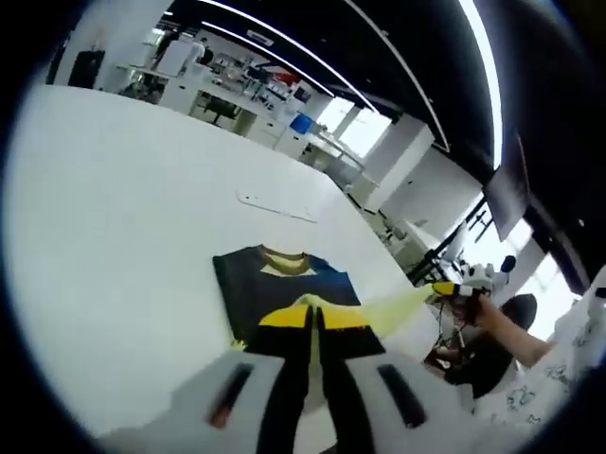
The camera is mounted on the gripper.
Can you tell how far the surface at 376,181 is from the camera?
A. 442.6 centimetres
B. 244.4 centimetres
A.
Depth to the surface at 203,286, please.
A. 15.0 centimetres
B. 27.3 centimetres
B.
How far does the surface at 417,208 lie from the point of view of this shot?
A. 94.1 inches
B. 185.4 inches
B.
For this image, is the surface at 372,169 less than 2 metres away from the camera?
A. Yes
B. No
B.
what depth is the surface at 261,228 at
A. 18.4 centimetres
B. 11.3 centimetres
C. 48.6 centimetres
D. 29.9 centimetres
C.
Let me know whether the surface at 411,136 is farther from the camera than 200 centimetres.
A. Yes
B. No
A.
